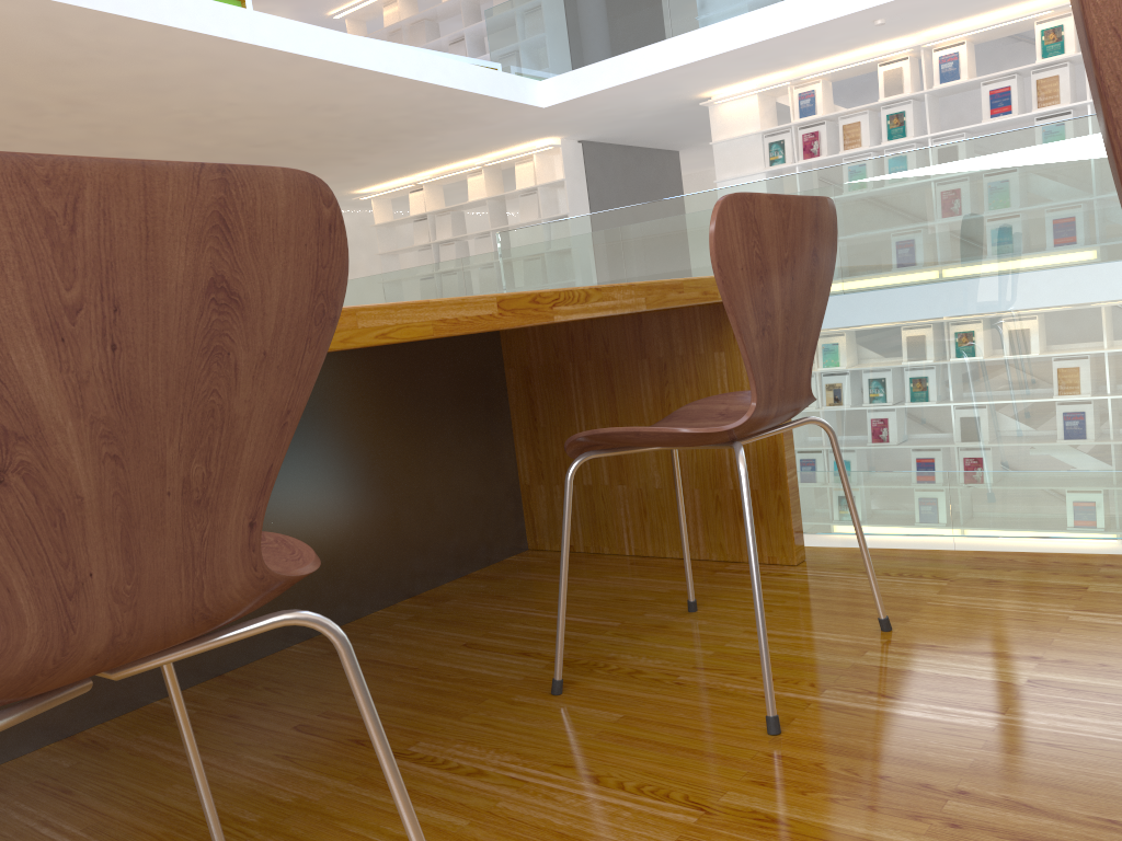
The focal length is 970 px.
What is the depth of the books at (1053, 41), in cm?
680.2
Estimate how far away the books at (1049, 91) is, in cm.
687.0
